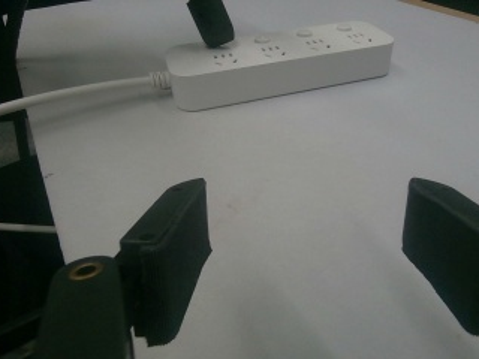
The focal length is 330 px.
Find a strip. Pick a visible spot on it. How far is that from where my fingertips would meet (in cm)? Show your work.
Where the fingertips would meet: pixel (297, 198), depth ≈ 11.2 cm
Strip: pixel (285, 60), depth ≈ 26.2 cm
Forward = object depth - fingertip depth = 26.2 - 11.2 = 15.0 cm
Right of the fingertips ≈ 0.2 cm
Down from the fingertips ≈ -10.2 cm
Distance = √(forward² + right² + down²) = √(15.0² + 0.2² + (-10.2)²) = 18.1 cm
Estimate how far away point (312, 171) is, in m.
0.209
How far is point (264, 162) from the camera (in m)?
0.216
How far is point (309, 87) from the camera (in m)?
0.285
